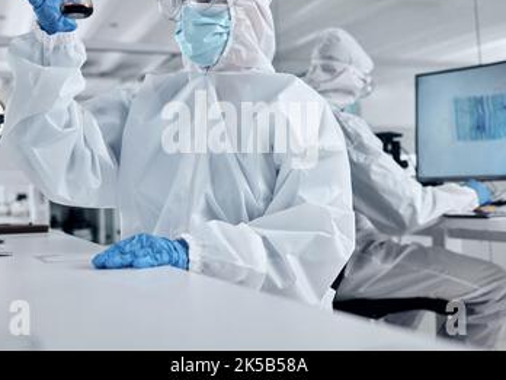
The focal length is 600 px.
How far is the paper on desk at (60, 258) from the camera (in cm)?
116.8
